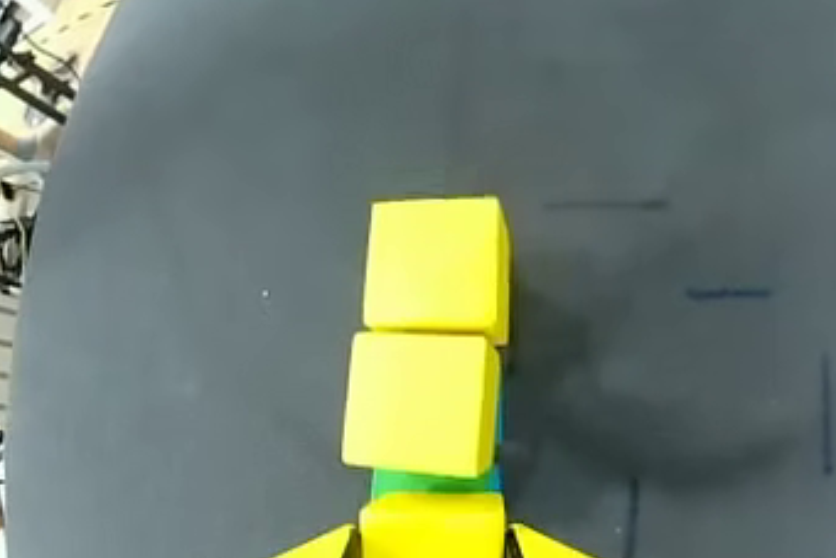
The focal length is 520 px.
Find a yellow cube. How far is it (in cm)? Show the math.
Location: (438, 269)
Edge pixels: (367, 271), (507, 271)
Span in the image = 507 - 367 = 140 px
Actual span ≈ 3.2 cm
Depth = focal length · actual span / span in the image = 520 · 3.2 / 140 = 11.9 cm
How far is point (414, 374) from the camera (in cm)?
11.2
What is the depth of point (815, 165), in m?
0.179
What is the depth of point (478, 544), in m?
0.096
